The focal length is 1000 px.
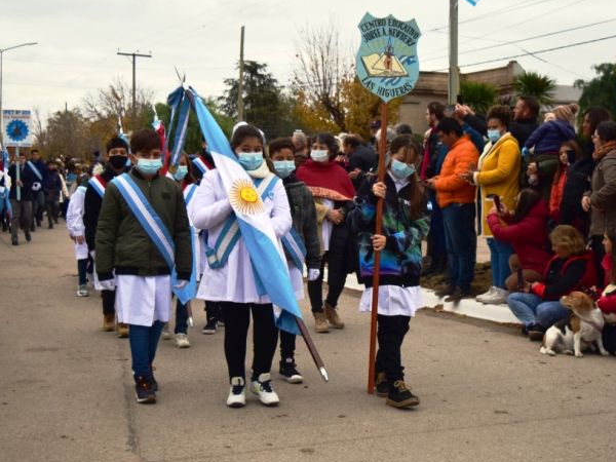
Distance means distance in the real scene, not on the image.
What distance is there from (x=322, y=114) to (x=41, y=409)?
43.6 m

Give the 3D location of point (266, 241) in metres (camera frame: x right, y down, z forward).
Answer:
(-0.29, 0.08, 6.99)

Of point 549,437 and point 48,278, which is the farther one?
point 48,278

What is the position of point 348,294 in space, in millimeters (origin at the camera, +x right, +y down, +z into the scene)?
(549, 855, 13519)

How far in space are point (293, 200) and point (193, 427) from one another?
2392 millimetres

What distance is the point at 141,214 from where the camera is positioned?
23.9 ft

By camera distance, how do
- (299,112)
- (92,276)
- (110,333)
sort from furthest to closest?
(299,112), (92,276), (110,333)

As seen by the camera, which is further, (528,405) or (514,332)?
(514,332)

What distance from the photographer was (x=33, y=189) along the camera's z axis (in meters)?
24.6

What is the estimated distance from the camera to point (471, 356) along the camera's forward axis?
8.81 metres

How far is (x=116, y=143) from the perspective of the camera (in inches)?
398

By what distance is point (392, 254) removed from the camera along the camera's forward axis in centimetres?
726

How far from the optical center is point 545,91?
26.9m

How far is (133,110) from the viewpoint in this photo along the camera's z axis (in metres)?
68.6

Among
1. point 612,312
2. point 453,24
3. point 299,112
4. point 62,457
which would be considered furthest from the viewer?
point 299,112

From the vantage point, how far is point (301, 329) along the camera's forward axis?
7.26 metres

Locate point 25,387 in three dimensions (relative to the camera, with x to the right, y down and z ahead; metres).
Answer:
(-2.17, 1.20, 7.74)

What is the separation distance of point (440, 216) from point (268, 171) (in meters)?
5.99

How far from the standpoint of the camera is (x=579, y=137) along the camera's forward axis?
2963cm

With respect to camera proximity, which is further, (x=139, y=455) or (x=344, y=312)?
(x=344, y=312)

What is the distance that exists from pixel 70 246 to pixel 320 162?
13253 mm

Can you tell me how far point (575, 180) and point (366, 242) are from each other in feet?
11.6

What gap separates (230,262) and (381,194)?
1171mm
